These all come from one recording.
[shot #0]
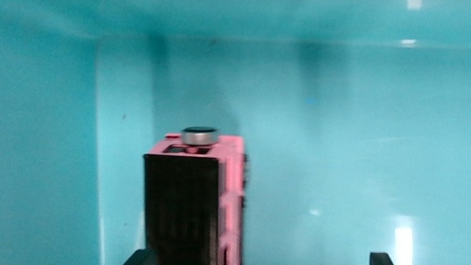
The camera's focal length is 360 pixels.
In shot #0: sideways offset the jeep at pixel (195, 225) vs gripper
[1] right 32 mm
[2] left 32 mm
2
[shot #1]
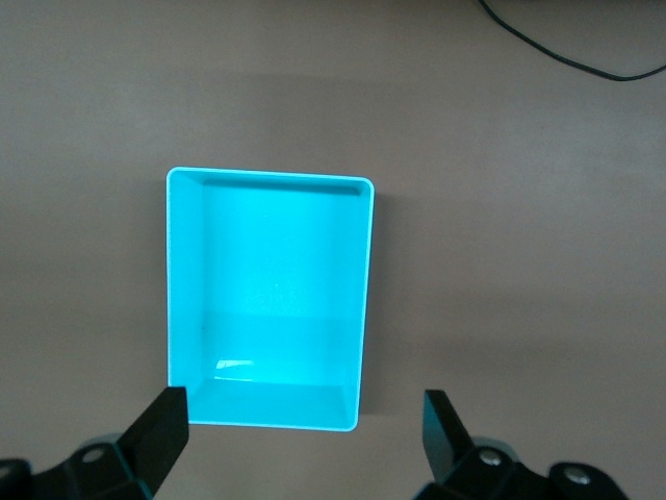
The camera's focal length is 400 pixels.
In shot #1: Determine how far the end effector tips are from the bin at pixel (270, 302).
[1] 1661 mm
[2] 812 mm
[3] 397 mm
3
